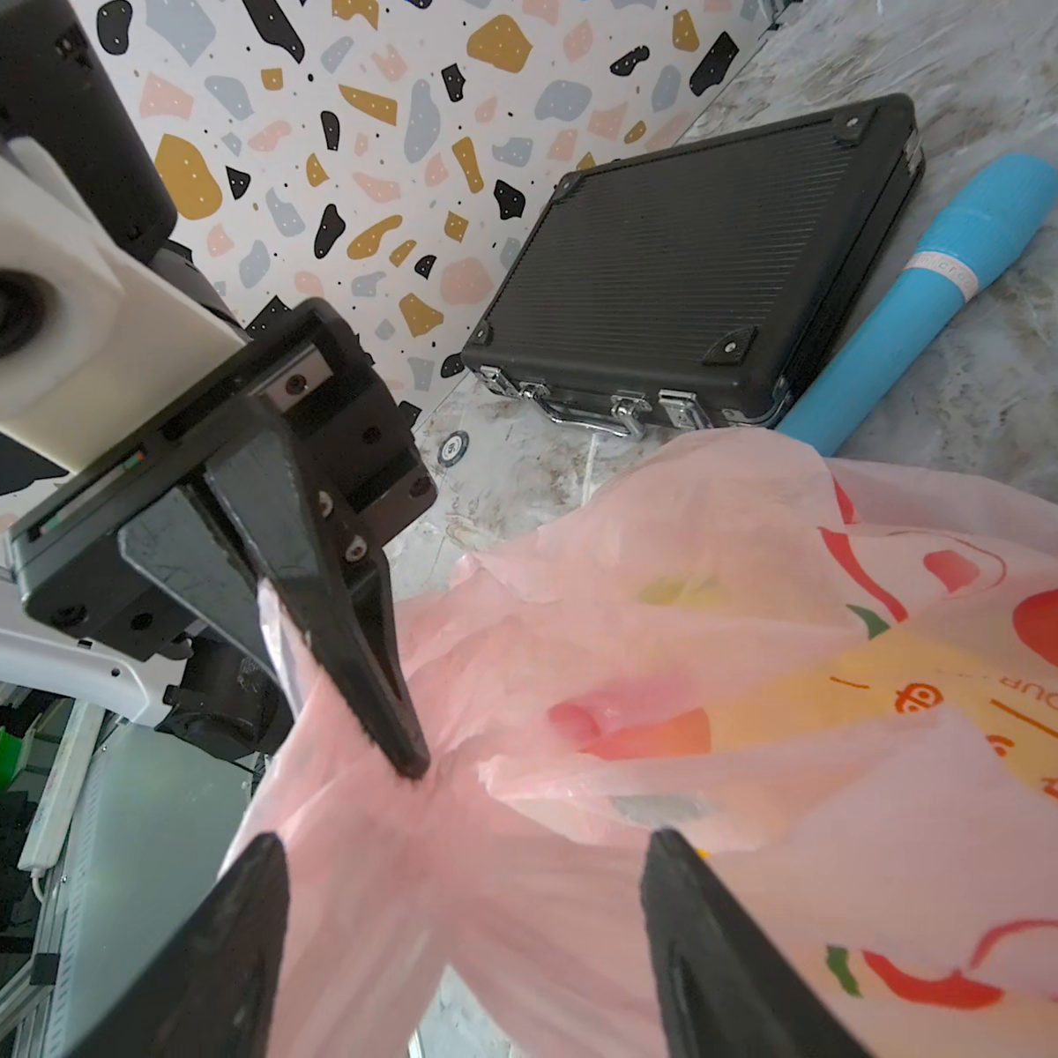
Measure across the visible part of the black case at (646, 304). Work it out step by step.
Real size ≈ 31.6 cm
Edge pixels: (464, 349), (881, 247)
Size in pixels = √((881 − 464)² + (349 − 247)²) = 429 px
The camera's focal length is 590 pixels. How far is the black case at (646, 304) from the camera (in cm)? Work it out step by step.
Depth = focal length × real size / size in pixels = 590 × 31.6 / 429 = 43.5 cm
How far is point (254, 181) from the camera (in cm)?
57.3
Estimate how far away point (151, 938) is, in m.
0.58
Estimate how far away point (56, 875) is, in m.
0.79
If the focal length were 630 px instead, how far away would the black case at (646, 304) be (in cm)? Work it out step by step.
Depth = focal length × real size / size in pixels = 630 × 31.6 / 429 = 46.4 cm
